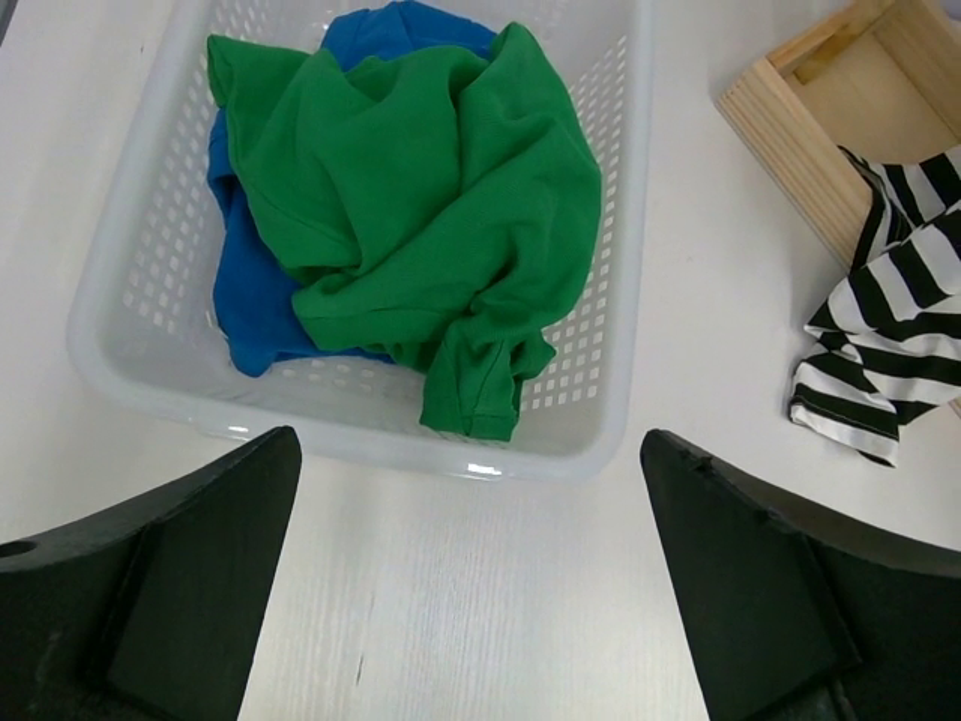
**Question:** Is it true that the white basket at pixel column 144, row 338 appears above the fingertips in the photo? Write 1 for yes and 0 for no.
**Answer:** 1.

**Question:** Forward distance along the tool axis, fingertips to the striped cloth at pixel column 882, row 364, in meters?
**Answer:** 0.22 m.

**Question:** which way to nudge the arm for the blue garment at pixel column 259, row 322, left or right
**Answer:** Left.

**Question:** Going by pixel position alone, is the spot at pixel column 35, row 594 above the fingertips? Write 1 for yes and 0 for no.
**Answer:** 0.

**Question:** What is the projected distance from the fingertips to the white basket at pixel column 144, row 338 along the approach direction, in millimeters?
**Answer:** 112 mm.

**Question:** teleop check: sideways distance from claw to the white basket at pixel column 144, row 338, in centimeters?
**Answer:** Left: 17 cm.

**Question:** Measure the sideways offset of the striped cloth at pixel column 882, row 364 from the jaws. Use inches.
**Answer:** Right: 12 in.

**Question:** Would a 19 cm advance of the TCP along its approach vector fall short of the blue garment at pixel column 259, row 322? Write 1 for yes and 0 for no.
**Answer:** 0

